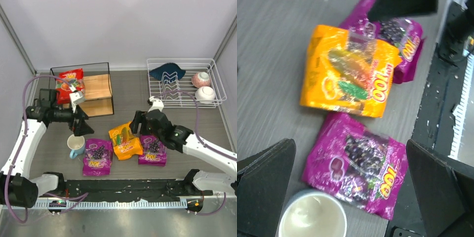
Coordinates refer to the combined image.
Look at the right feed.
how far pixel (306,81) from the purple candy bag located at (354,170)
(in mm) Number only.
160
how far pixel (389,145) from pixel (239,40)
(in mm) Number only.
332
how far pixel (247,201) from pixel (248,35)
(in mm) Number only.
370
how far pixel (443,157) from pixel (408,44)
(in mm) Number only.
353
How far does the camera sit from the purple candy bag located at (354,170) (mm)? Number only.
304
Say the depth of pixel (389,145). (in mm) Number only.
332
So how much further back is pixel (306,81) than pixel (247,201), then (mm)? Number only.
227
